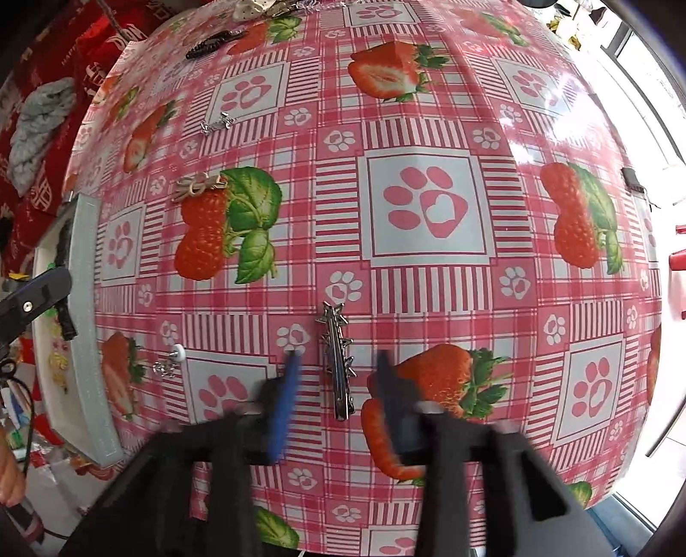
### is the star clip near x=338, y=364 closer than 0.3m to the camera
yes

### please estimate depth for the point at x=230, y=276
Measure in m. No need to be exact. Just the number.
0.15

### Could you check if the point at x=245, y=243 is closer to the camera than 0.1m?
no

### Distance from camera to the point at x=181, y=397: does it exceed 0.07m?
yes

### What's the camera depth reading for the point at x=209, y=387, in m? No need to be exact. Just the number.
0.15

